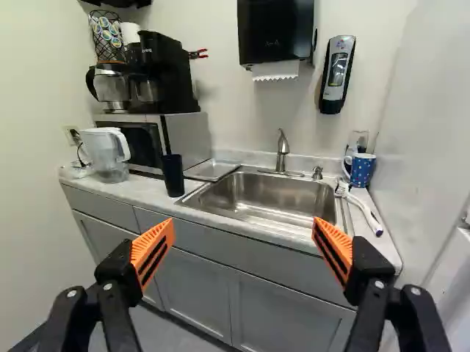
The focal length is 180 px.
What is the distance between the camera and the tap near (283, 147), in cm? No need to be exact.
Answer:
93 centimetres
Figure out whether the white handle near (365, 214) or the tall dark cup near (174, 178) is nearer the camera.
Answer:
the white handle
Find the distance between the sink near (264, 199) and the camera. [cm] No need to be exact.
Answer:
95 centimetres
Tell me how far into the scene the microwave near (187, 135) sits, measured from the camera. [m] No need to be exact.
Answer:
0.94 metres
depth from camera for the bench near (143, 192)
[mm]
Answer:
772 millimetres
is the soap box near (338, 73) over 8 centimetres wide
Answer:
yes
